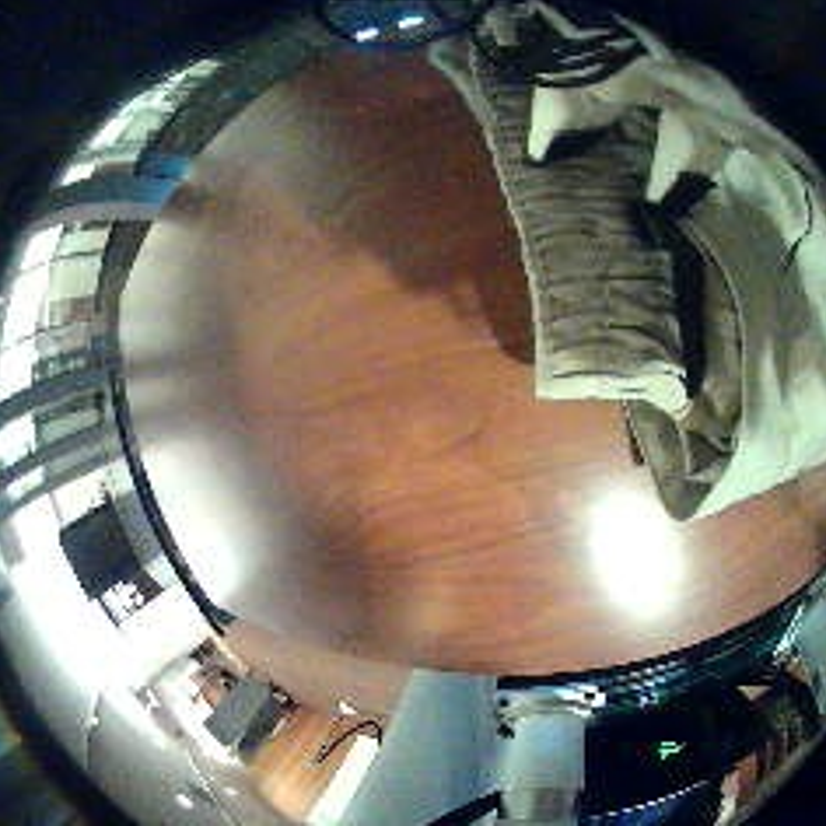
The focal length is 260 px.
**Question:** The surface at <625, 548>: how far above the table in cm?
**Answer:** Approximately 0.0 centimetres.

